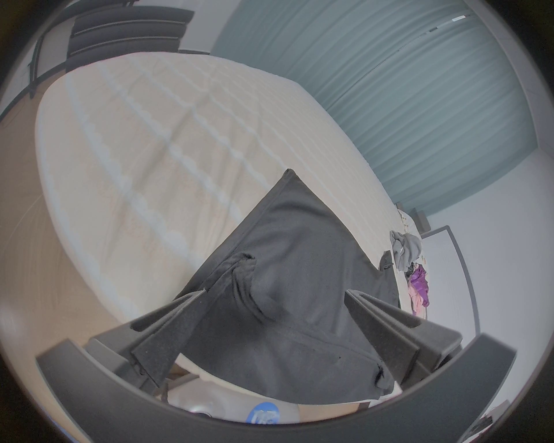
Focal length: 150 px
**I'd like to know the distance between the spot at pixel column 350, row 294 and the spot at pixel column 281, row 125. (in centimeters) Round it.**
41 cm

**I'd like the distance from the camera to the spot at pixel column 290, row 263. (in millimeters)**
196 mm

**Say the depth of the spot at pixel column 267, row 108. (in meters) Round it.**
0.36 m

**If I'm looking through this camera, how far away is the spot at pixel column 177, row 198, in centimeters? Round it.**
14 cm

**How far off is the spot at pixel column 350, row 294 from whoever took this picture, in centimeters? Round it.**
8 cm

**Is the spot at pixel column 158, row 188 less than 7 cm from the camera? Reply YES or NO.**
NO

